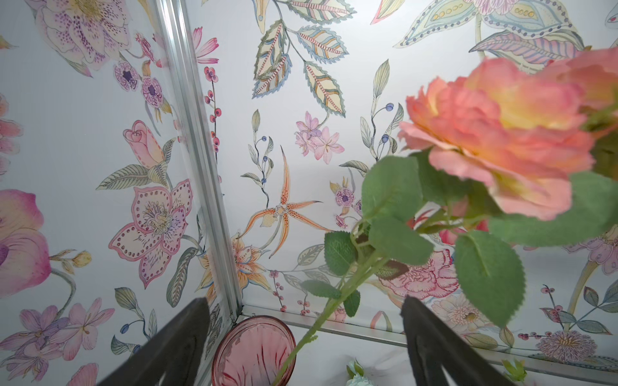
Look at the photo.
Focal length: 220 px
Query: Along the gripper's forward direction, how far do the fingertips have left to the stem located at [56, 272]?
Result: 11.7 cm
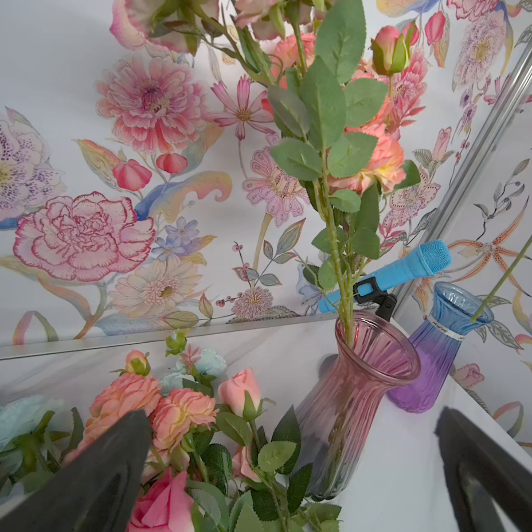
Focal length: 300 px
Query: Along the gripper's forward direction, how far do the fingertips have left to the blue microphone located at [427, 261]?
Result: 32.0 cm
